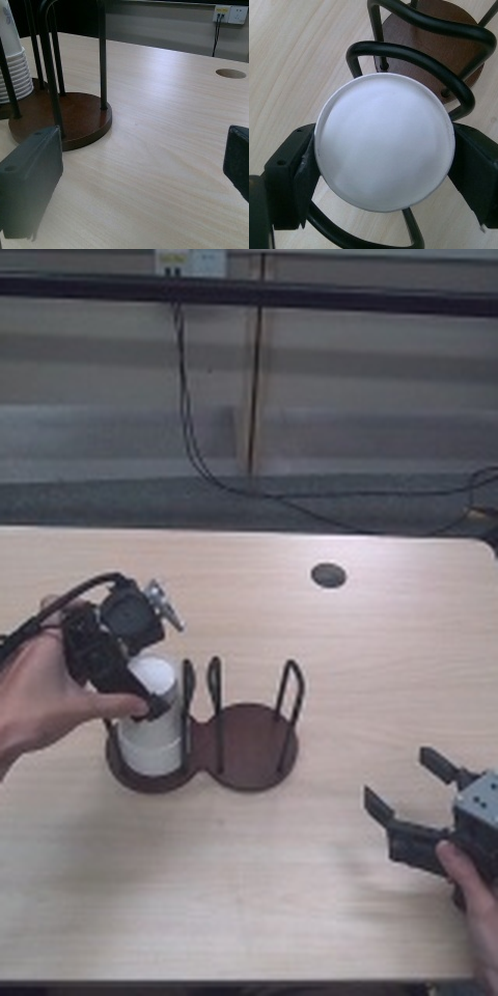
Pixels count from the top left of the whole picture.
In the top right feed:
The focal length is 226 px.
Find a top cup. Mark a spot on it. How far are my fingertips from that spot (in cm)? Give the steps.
Where the fingertips would meet: pixel (381, 139), depth ≈ 11.4 cm
Top cup: pixel (385, 142), depth ≈ 8.4 cm
Forward = object depth − fingertip depth = 8.4 − 11.4 = -3.0 cm
Right of the fingertips ≈ -0.1 cm
Down from the fingertips ≈ -0.1 cm
Straight-line distance = √(forward² + right² + down²) = √((-3.0)² + (-0.1)² + (-0.1)²) = 3.0 cm
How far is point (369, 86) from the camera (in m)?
0.09
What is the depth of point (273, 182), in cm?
6.9
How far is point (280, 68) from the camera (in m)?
0.24
